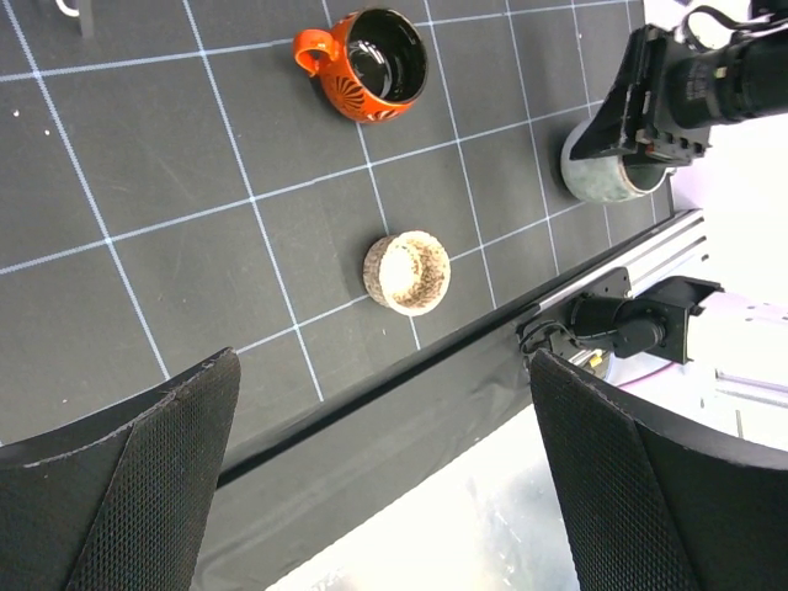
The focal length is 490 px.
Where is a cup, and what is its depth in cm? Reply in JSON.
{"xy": [371, 64], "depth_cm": 39.4}
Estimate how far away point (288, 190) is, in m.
0.39
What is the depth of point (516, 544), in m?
0.57
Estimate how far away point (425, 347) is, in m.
0.48
